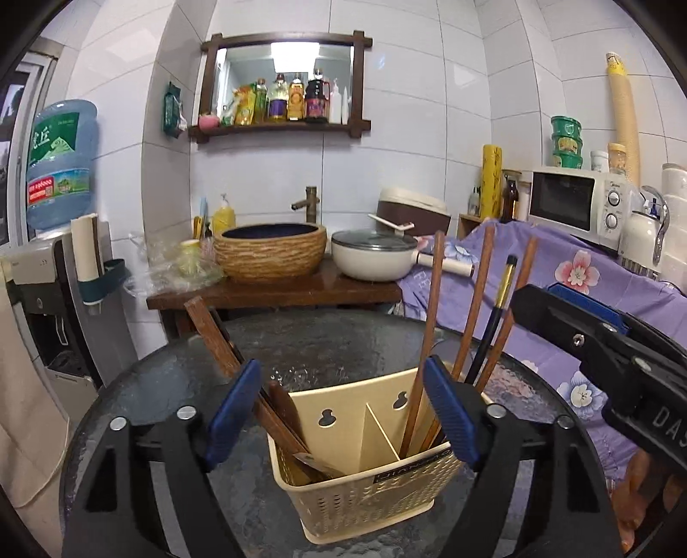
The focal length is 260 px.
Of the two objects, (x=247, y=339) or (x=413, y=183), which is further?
(x=413, y=183)

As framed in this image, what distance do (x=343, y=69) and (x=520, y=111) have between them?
2.807 ft

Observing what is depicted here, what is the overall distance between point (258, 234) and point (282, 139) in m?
0.428

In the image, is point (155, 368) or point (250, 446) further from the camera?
point (155, 368)

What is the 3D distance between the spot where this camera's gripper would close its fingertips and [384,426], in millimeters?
106

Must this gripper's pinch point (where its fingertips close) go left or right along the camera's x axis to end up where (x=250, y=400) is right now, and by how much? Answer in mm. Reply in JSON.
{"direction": "left", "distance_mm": 37}

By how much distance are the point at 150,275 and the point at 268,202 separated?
580 mm

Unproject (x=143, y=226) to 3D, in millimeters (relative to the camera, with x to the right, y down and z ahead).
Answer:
(-613, -191, 624)

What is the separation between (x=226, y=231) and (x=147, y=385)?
65.5 centimetres

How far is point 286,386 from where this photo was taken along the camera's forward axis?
1.243 feet

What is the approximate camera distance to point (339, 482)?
0.333 ft

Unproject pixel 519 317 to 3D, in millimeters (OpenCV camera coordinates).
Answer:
(78, 13, 98)

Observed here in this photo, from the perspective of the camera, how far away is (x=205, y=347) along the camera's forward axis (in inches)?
18.04

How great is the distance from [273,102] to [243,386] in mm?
1087

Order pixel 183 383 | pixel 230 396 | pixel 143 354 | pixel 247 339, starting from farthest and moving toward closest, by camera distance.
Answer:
pixel 143 354, pixel 247 339, pixel 183 383, pixel 230 396

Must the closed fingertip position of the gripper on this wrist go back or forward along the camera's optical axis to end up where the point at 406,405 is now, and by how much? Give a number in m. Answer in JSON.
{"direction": "forward", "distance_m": 0.064}

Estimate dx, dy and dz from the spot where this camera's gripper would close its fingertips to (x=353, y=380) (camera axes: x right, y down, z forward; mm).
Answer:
(17, 110, 269)

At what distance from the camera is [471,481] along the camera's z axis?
0.213m

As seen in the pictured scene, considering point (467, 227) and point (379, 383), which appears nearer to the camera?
point (379, 383)

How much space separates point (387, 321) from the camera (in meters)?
0.590

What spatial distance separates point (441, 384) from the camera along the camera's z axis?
0.092m

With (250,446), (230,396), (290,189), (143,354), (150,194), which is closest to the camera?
(230,396)

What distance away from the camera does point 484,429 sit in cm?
6.5

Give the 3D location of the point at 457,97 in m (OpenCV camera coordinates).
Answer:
(0.585, -0.972, 0.981)

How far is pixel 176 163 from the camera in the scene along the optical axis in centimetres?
79.0

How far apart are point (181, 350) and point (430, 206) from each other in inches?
37.48

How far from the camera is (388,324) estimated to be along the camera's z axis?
57.7cm
